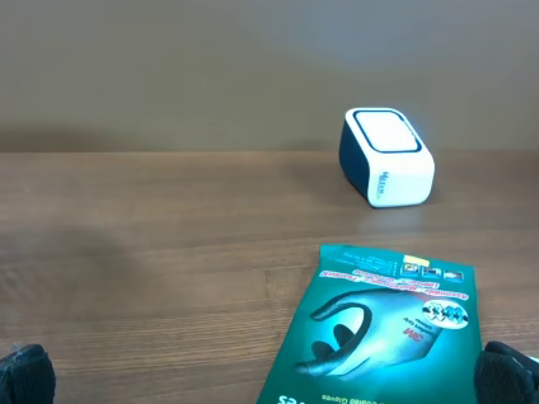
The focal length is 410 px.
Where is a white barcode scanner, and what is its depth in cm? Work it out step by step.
Location: (385, 156)
Endpoints: (340, 157), (431, 157)
Apparent size = 431 - 340 = 91 px
Real size: about 11.2 cm
Distance from the camera = focal length * real size / apparent size = 410 * 11.2 / 91 = 50.5 cm
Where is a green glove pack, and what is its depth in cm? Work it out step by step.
Location: (369, 389)
Endpoints: (281, 346), (479, 346)
Apparent size = 479 - 281 = 198 px
Real size: about 13.4 cm
Distance from the camera = focal length * real size / apparent size = 410 * 13.4 / 198 = 27.7 cm
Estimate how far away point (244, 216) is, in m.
0.46
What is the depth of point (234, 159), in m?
0.59
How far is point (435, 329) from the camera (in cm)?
29.0
